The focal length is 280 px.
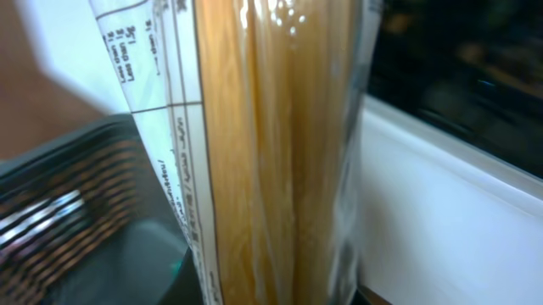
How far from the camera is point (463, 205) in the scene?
0.415 metres

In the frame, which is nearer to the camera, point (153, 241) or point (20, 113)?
point (153, 241)

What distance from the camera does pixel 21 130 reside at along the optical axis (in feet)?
2.319

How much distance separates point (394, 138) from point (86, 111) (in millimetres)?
833

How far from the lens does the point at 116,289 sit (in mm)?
486

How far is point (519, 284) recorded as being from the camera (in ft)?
1.390

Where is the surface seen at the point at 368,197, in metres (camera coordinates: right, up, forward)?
(0.182, -0.085, 0.501)

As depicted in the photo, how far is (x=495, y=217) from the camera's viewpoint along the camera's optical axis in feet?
1.306

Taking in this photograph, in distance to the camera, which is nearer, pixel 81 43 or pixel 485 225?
pixel 485 225

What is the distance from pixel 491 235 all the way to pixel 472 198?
0.070m

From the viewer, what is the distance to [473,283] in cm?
46.5

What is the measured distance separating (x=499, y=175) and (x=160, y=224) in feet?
1.991

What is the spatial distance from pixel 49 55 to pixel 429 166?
3.545 ft

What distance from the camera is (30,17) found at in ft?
2.521

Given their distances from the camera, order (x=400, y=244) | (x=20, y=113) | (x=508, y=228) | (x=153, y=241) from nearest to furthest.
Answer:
(x=508, y=228) < (x=400, y=244) < (x=153, y=241) < (x=20, y=113)

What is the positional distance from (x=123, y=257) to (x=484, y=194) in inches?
24.47

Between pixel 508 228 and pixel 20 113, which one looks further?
pixel 20 113

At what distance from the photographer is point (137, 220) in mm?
586

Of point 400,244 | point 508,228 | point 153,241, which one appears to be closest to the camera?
point 508,228

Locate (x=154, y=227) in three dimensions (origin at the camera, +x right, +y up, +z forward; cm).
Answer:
(-24.4, -16.3, 58.6)

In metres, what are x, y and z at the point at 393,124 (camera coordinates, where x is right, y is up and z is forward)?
(0.191, 0.042, 0.422)

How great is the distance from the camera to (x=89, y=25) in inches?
28.71

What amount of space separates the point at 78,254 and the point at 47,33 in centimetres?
69.5
